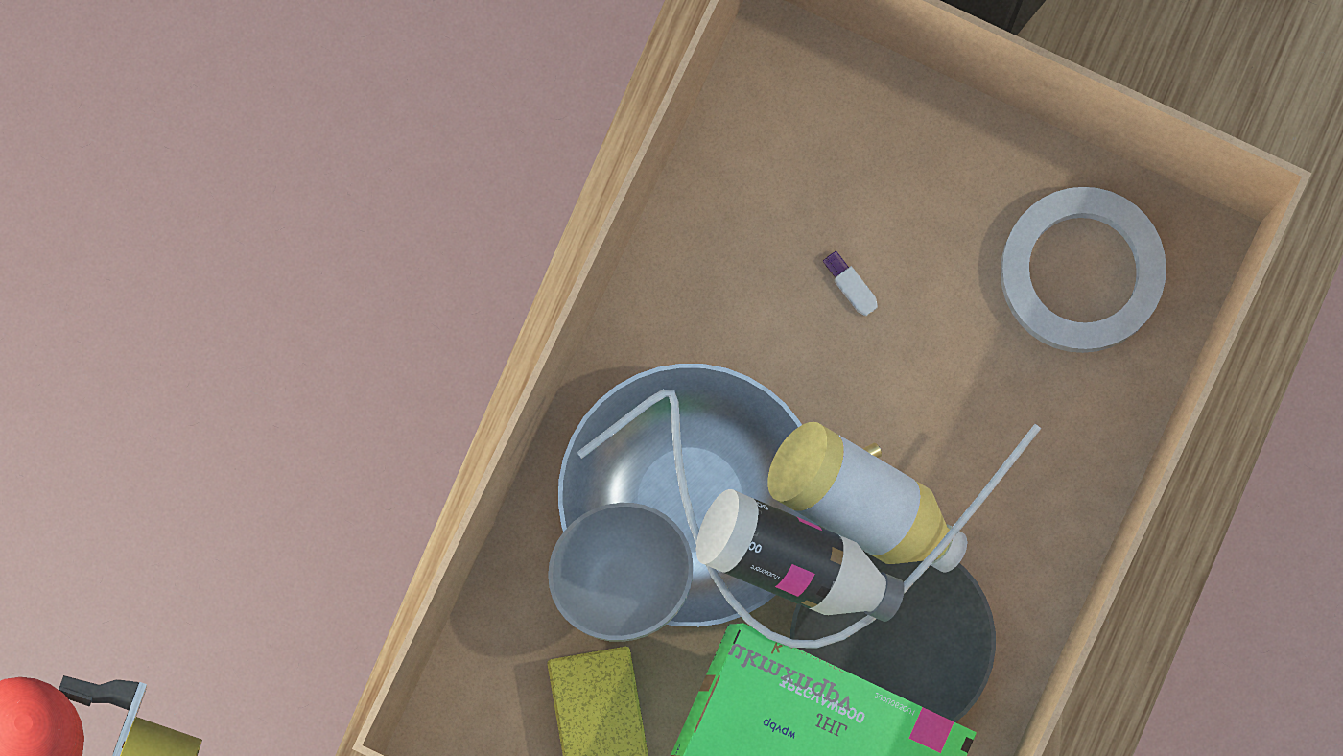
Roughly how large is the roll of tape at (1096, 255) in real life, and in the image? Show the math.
Physical size ≈ 11.4 cm
Endpoints: (1024, 328), (1141, 211)
Apparent size = sqrt((1141 - 1024)^2 + (328 - 211)^2) = 165 px
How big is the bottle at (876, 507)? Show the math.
Physical size ≈ 12.4 cm
Endpoints: (778, 450), (937, 543)
Apparent size = sqrt((937 - 778)^2 + (543 - 450)^2) = 184 px
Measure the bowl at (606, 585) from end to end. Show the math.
Physical size ≈ 9.7 cm
Endpoints: (570, 622), (671, 521)
Apparent size = sqrt((671 - 570)^2 + (622 - 521)^2) = 143 px
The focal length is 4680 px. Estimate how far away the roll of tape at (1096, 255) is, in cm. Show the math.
Distance from the camera = focal length * physical size / apparent size = 4680 * 11.4 / 165 = 323.3 cm
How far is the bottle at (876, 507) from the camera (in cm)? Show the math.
Distance from the camera = focal length * physical size / apparent size = 4680 * 12.4 / 184 = 315.4 cm
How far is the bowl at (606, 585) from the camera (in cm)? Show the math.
Distance from the camera = focal length * physical size / apparent size = 4680 * 9.7 / 143 = 317.5 cm
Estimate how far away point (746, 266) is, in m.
3.24
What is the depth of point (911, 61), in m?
3.26
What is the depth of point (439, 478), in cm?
405.6
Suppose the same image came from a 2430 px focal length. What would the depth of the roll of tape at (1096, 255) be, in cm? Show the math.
Distance from the camera = focal length * physical size / apparent size = 2430 * 11.4 / 165 = 167.9 cm
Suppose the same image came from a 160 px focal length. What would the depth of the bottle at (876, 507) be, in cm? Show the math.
Distance from the camera = focal length * physical size / apparent size = 160 * 12.4 / 184 = 10.8 cm
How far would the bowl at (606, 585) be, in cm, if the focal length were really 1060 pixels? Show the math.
Distance from the camera = focal length * physical size / apparent size = 1060 * 9.7 / 143 = 71.9 cm
